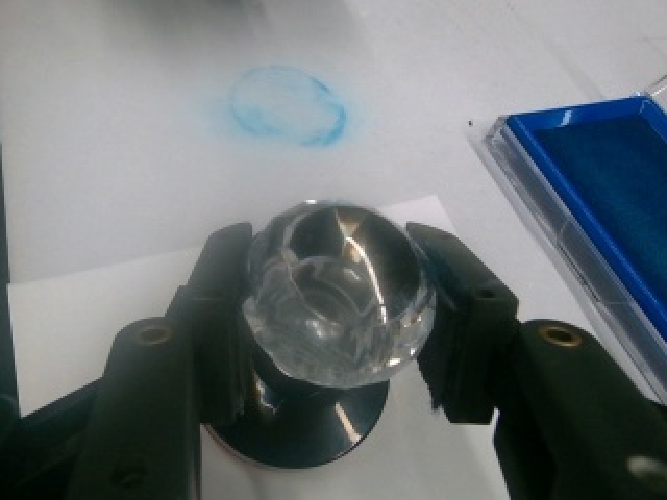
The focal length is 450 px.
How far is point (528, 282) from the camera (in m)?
0.164
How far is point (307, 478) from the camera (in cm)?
9.8
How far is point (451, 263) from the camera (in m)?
0.087
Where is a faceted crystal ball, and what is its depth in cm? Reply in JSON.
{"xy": [338, 307], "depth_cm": 8.1}
